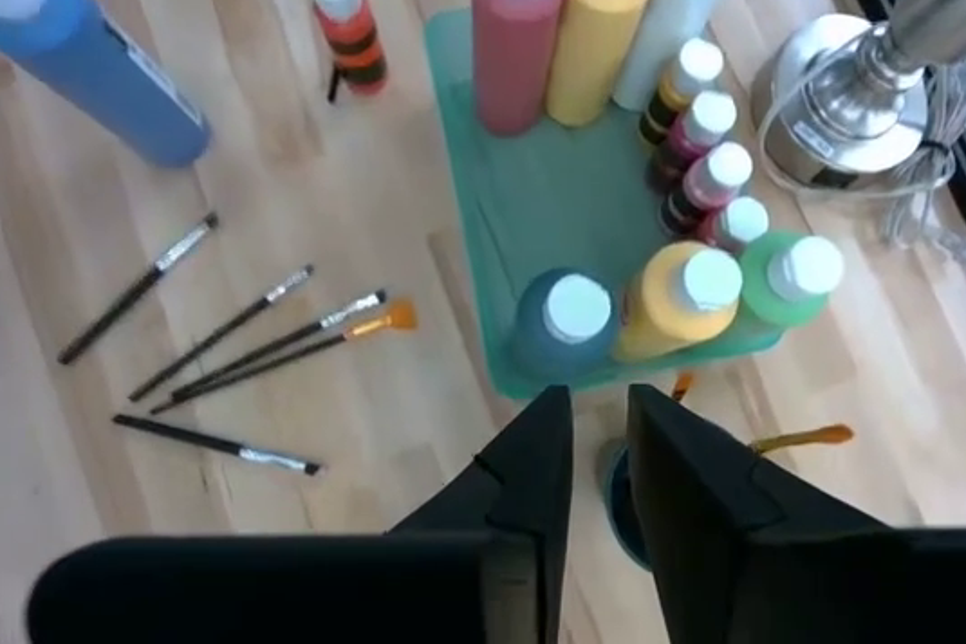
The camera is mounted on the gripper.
Horizontally speaking, is the blue-bodied paint bottle @ 51,31 between the paintbrush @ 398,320 and the right edge of the image? Answer in JSON.
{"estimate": "no"}

Should a gripper that must stay clear of the paintbrush avoid moving left from the blue-bodied paint bottle @ 51,31, as seen by the camera? Answer in JSON.
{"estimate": "no"}

Reading the picture as a north-up map, is the paintbrush further south than the blue-bodied paint bottle @ 51,31? Answer in JSON.
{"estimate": "yes"}

Would the lens need a longer focus distance for the blue-bodied paint bottle @ 51,31 than for the paintbrush? Answer in JSON.
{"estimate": "no"}

